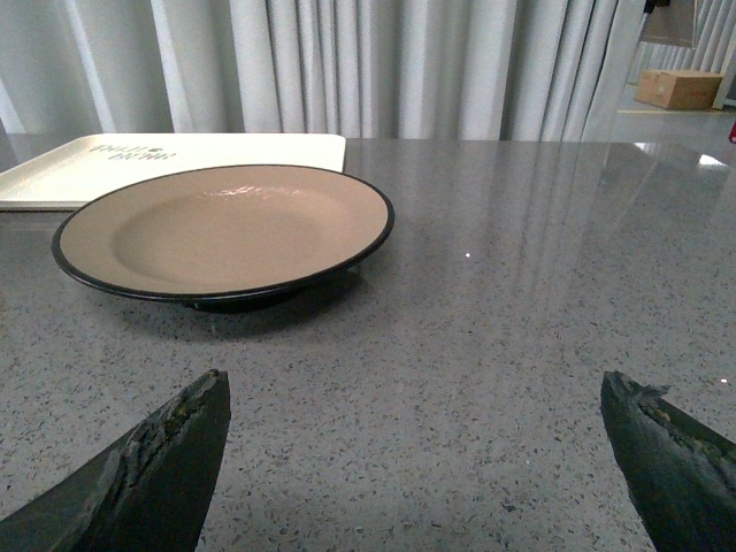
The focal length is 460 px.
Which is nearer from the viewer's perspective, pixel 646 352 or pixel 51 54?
pixel 646 352

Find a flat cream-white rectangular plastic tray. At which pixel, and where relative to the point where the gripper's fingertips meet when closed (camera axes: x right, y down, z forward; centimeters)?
(171, 155), offset (-26.8, -18.9, 50.3)

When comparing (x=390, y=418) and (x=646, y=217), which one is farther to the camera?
(x=646, y=217)

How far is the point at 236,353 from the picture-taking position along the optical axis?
0.265m

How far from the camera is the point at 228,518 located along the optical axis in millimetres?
179

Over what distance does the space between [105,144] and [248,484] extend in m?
0.624

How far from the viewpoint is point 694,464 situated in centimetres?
7.4

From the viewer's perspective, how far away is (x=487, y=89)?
0.677m

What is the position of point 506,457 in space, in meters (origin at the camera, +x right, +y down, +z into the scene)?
(0.062, 0.079, 0.205)

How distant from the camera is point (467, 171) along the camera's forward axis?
1.860ft

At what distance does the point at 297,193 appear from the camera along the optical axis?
39.8 cm

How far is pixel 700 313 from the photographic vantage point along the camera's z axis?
0.307 m

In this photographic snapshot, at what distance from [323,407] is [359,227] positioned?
0.481ft

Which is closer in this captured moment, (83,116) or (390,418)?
(390,418)

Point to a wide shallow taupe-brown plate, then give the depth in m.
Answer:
[224,224], 0.372 m

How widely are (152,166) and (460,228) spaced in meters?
0.393

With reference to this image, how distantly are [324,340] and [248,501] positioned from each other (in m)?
0.108

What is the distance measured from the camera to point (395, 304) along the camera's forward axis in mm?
313

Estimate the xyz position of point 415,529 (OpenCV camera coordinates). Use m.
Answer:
(0.018, 0.096, 0.176)
